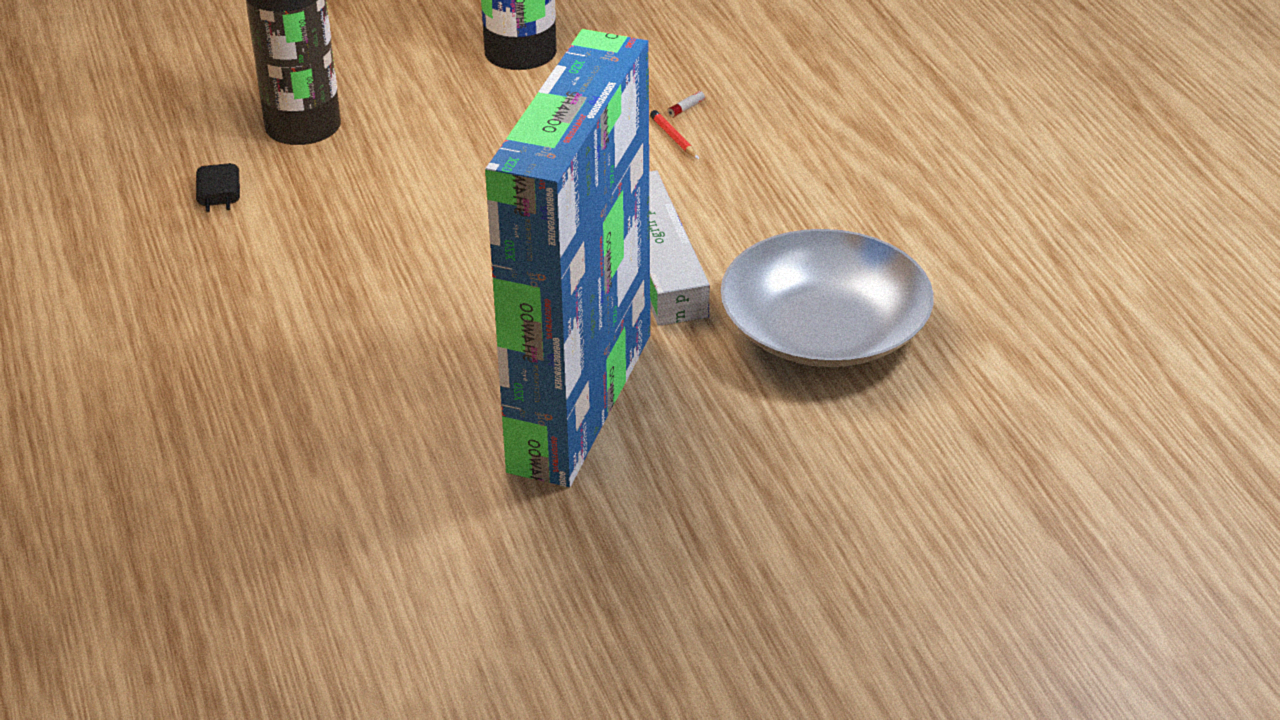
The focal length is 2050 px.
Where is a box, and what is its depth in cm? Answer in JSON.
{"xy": [571, 253], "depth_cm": 151.2}
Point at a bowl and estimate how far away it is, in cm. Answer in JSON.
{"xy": [827, 296], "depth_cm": 181.7}
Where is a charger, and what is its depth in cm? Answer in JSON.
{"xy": [217, 185], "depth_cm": 193.1}
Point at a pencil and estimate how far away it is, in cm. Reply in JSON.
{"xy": [673, 133], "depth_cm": 201.0}
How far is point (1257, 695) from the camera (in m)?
1.47
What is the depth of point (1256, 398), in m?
1.71
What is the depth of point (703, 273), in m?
1.79
